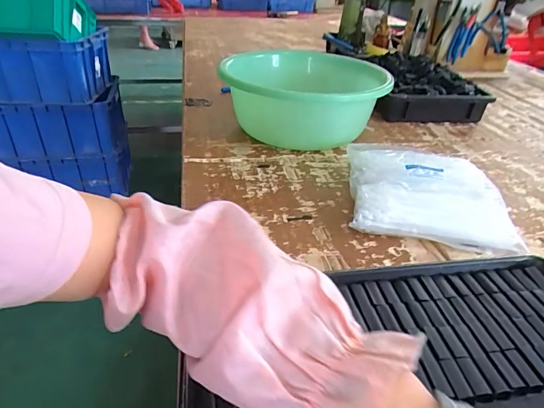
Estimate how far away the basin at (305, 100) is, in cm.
74.7
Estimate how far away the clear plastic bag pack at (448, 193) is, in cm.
56.6
